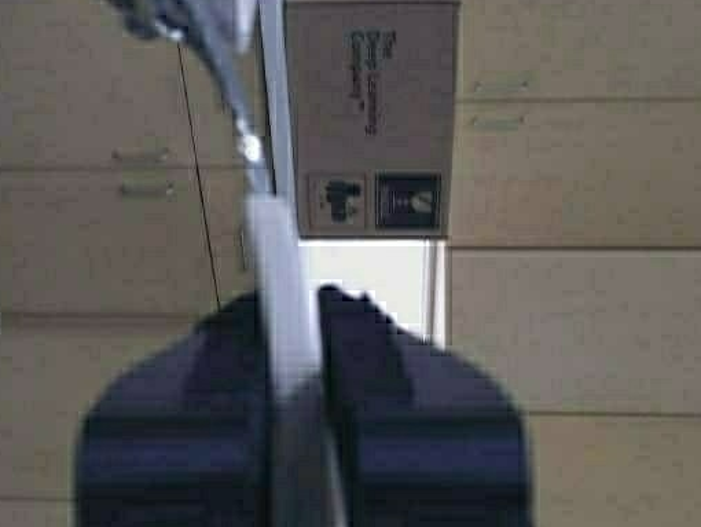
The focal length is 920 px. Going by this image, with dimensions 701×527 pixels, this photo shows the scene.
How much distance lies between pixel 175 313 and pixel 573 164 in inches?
34.52

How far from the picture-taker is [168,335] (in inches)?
72.97

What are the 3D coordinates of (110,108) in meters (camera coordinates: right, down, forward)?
(-0.433, -0.281, 1.649)

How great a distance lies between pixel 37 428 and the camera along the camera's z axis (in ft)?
5.45

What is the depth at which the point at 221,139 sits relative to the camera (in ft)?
5.50

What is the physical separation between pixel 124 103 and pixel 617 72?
33.21 inches

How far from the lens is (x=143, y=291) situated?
1874mm

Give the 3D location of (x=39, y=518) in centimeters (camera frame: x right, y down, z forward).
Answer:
(-52.2, 42.7, 150.7)

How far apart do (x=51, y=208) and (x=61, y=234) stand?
6.1cm

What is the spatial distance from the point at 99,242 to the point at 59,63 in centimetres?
37.3

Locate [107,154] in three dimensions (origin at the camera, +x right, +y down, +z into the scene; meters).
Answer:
(-0.452, -0.203, 1.701)

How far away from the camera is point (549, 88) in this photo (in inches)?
56.82

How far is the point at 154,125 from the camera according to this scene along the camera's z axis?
5.469 ft

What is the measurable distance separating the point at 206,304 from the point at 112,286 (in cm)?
19.7

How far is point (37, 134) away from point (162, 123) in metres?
0.24

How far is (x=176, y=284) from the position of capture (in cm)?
186.3

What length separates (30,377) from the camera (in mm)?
1763

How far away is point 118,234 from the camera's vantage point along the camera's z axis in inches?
70.88
